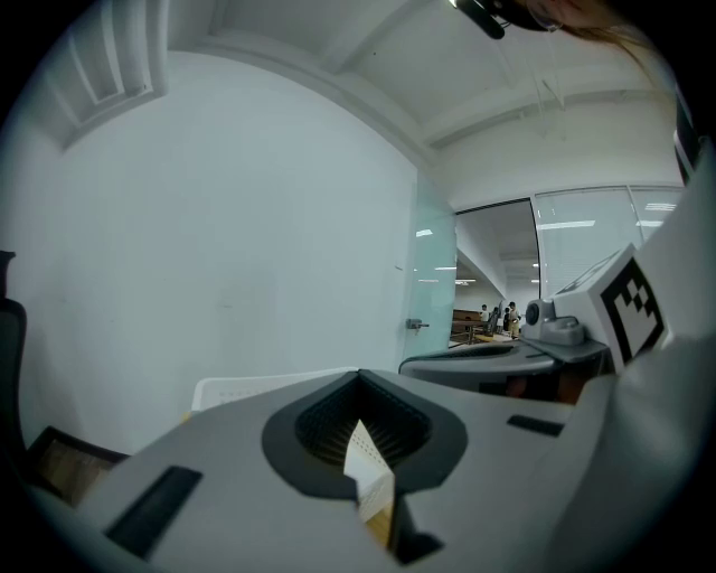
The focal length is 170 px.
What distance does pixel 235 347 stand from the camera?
0.614m

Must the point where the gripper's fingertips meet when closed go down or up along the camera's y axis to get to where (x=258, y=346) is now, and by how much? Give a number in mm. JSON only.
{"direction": "down", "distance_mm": 218}

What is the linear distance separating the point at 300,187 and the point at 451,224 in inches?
66.09

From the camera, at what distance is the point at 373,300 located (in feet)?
3.631

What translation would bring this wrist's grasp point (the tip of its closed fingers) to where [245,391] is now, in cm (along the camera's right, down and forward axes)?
(-21.3, 13.7, 13.5)

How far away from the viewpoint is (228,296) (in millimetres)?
602

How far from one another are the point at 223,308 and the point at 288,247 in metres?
0.394

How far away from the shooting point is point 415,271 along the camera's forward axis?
4.310 ft

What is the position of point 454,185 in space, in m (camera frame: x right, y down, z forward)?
(1.269, -1.340, 1.849)

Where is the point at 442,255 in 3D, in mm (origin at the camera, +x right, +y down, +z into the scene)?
(848, -314, 1585)

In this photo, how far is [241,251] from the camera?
62.9cm

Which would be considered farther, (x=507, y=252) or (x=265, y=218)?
(x=507, y=252)

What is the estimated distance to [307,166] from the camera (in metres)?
0.783

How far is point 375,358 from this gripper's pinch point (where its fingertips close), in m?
1.132

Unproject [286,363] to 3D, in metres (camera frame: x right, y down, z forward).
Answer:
(-0.353, 0.379, 0.758)

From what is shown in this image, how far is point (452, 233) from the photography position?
1.744 metres

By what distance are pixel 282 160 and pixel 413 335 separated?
1444 millimetres

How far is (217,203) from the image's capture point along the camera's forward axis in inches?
21.57

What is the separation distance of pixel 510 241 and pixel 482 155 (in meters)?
2.349

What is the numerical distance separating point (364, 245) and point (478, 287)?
4875mm

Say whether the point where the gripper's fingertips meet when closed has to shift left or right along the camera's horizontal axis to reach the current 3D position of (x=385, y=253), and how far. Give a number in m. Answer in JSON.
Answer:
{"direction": "right", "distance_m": 0.183}

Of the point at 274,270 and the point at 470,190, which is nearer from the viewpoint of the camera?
the point at 274,270

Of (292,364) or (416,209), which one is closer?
(292,364)

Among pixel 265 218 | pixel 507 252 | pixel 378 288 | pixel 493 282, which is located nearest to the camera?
pixel 265 218

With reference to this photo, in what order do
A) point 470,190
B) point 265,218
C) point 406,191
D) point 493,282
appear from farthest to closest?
point 493,282
point 470,190
point 406,191
point 265,218

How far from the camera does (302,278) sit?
0.810 m

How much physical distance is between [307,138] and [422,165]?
180.8 centimetres
